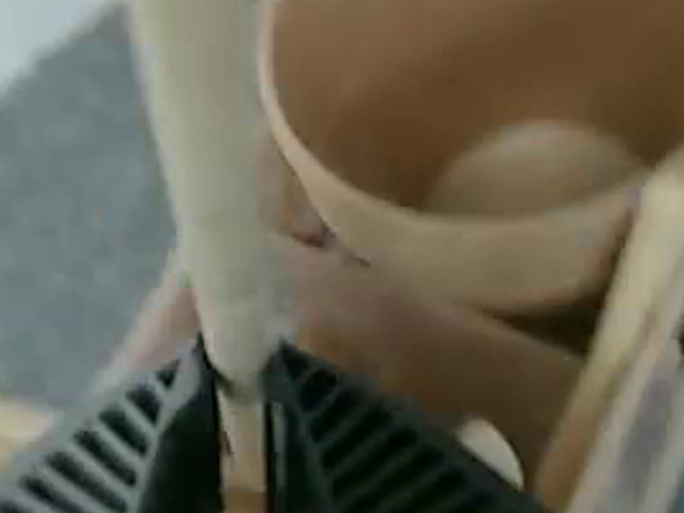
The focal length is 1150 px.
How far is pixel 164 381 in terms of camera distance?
124 millimetres

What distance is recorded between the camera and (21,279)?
0.416m

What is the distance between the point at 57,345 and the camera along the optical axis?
15.71 inches

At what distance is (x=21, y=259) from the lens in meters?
0.420

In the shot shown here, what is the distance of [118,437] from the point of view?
114 mm

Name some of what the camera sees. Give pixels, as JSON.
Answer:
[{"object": "cup", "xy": [506, 65]}]
